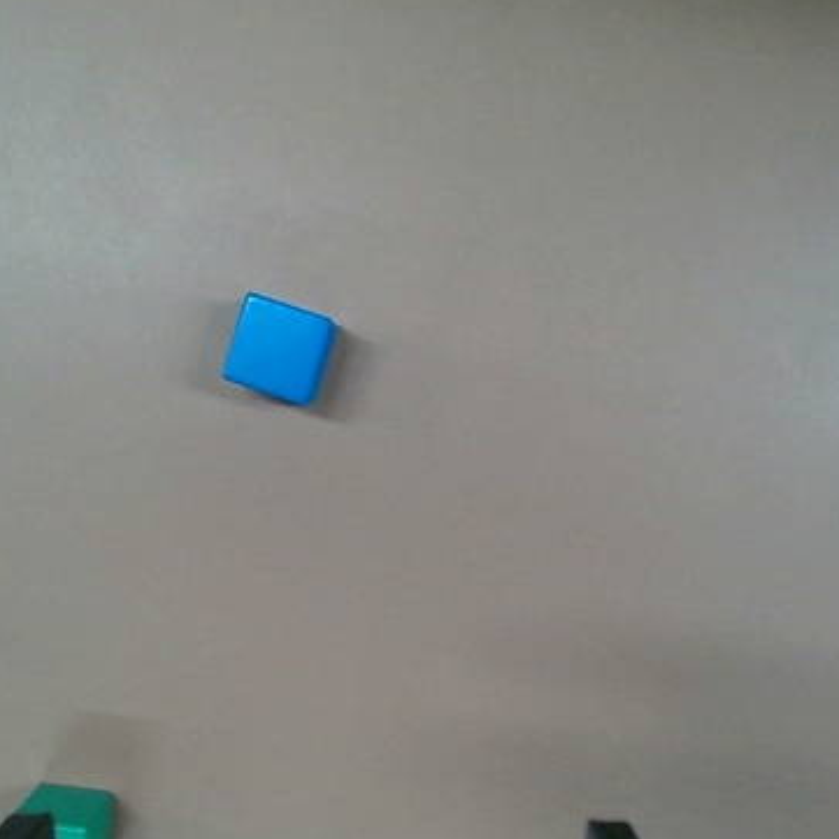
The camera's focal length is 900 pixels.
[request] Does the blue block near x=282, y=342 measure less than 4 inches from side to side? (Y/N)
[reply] Y
